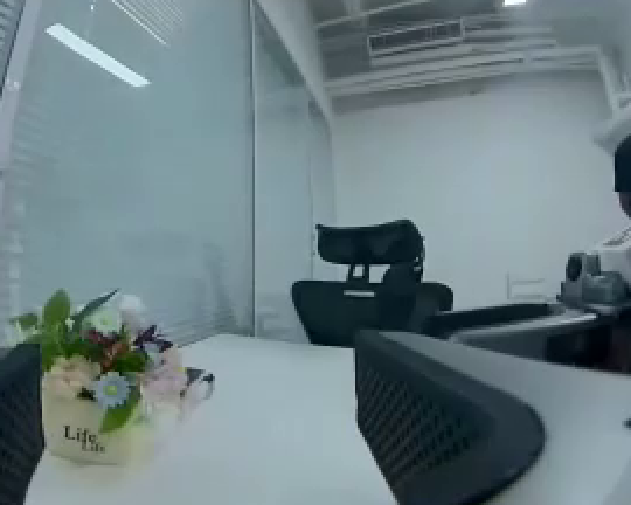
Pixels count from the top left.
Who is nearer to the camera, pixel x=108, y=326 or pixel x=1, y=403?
Pixel x=1, y=403

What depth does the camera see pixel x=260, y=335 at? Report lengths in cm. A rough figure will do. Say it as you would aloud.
One hundred fifty centimetres

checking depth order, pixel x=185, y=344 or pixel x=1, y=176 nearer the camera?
Pixel x=1, y=176

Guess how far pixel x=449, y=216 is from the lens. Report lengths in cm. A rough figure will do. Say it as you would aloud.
Three hundred forty-six centimetres

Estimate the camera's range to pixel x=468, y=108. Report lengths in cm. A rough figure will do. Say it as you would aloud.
Three hundred forty-four centimetres

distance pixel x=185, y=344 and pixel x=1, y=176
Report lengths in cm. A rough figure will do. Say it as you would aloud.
Seventy-one centimetres

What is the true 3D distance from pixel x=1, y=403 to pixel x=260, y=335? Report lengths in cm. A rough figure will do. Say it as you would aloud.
One hundred forty-eight centimetres

